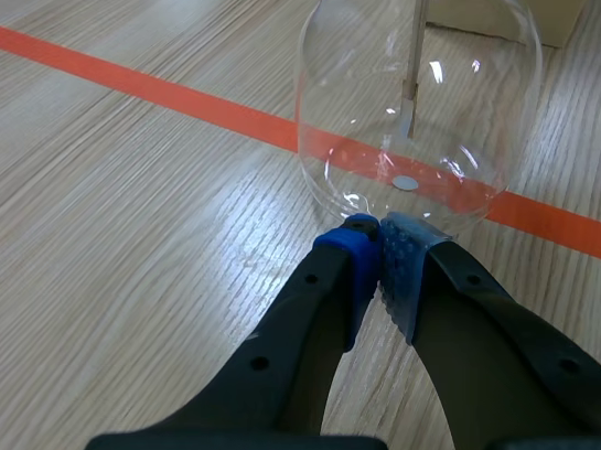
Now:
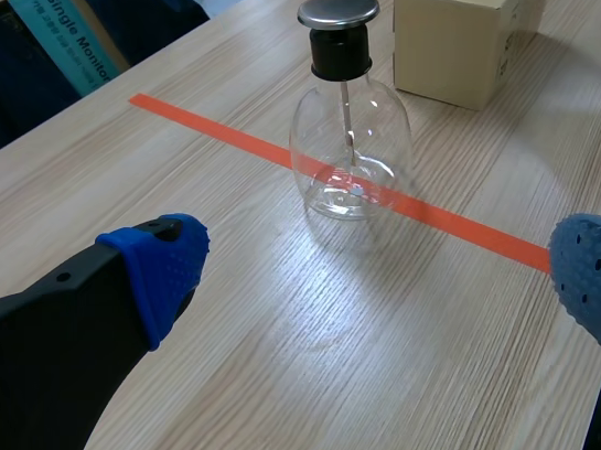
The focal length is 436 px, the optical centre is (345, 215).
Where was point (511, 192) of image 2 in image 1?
out of view
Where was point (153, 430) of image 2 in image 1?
out of view
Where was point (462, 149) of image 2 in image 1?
[557, 106]
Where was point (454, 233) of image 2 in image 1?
[600, 254]
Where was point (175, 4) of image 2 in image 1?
out of view
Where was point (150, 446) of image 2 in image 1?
out of view
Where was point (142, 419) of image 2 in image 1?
out of view
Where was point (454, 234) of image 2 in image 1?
out of view
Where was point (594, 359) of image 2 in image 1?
out of view
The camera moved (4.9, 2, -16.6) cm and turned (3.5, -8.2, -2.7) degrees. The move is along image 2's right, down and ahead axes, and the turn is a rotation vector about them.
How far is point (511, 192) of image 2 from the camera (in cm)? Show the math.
Match in image 1: out of view, so can't triangulate
Estimated depth: about 35.0 cm
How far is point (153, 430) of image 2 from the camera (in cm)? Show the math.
Match in image 1: out of view, so can't triangulate
Estimated depth: about 25.7 cm
